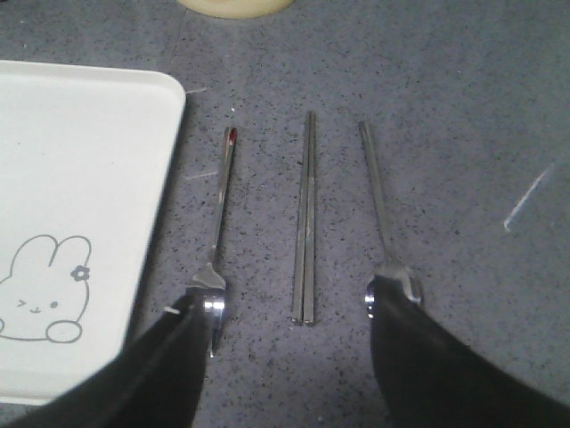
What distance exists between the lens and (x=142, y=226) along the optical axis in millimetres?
302

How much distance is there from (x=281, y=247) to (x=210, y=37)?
9.55 inches

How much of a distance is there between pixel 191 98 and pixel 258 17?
0.137 meters

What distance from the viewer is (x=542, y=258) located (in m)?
0.304

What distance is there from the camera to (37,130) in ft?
1.143

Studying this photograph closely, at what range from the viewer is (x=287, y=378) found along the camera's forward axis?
0.825ft

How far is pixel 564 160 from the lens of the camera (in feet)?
1.173

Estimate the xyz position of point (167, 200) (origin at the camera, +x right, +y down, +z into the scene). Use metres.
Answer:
(-0.083, -0.003, 0.318)

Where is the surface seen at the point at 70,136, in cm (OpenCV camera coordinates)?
(-16.6, -5.2, 34.6)

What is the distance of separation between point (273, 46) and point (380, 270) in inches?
9.84

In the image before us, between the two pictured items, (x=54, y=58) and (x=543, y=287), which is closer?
(x=543, y=287)

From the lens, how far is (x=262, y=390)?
0.247m

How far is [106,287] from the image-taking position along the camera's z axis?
275 mm

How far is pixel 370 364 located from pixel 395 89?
0.248 meters

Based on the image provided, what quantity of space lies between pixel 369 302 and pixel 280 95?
0.656 ft

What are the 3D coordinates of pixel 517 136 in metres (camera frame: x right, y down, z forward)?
(0.197, -0.056, 0.371)

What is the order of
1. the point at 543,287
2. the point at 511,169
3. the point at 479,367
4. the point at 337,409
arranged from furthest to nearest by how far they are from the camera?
the point at 511,169
the point at 543,287
the point at 337,409
the point at 479,367

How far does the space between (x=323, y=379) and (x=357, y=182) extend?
0.148m

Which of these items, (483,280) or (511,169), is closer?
(483,280)

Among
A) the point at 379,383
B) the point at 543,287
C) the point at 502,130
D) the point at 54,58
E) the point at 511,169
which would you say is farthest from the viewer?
the point at 54,58

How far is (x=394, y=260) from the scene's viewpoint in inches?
11.71

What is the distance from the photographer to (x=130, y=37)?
1.394 feet
